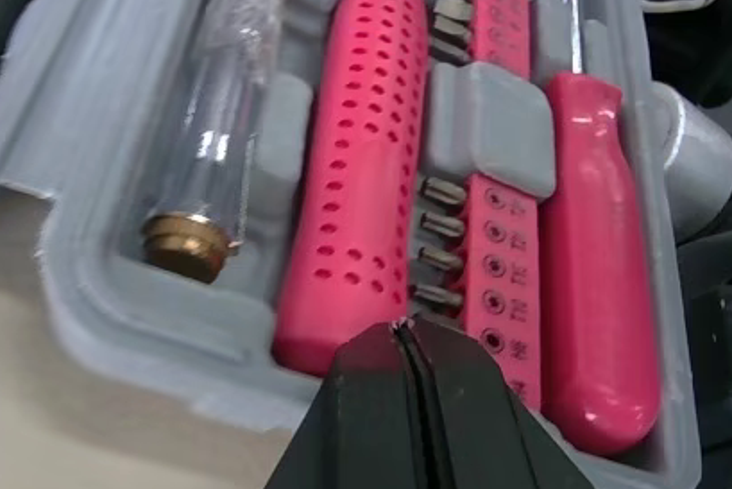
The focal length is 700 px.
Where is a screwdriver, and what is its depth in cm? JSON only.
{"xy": [346, 276], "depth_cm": 10.4}
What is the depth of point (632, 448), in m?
0.123
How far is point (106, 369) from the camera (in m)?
0.088
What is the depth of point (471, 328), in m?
0.114
